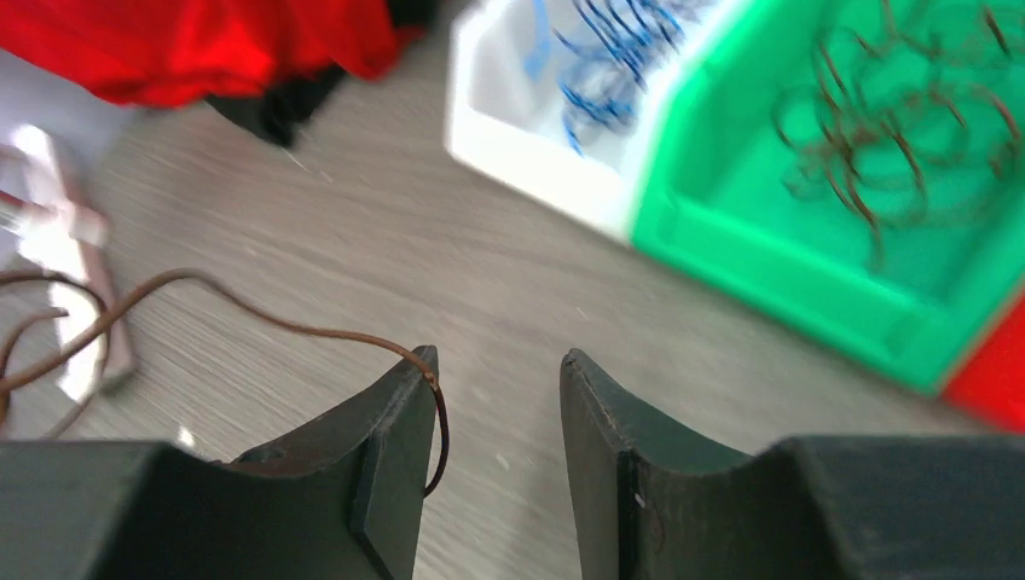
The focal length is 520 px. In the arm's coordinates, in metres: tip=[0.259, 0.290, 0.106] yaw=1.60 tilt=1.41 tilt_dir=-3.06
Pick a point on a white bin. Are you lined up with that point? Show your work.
White bin: pixel (507, 139)
Where the gripper would land if it went straight down: (573, 443)
Offset right in the image ≈ -0.012 m
Offset up in the image ≈ 0.143 m
Image right, in the arm's axes = (cos(yaw), sin(yaw)) = (cos(1.60), sin(1.60)) = (-0.029, 1.000)
Image up, in the arm's axes = (-sin(yaw), cos(yaw)) = (-1.000, -0.029)
Move = offset right * image right + offset up * image up = -0.012 * (-0.029, 1.000) + 0.143 * (-1.000, -0.029) = (-0.143, -0.016) m
New position = tip + move = (0.259, 0.290) + (-0.143, -0.016) = (0.116, 0.274) m
Distance to move = sqrt((-0.143)^2 + (-0.016)^2) = 0.144 m
Lined up (within 0.02 m)? 0.144 >= 0.02, so no
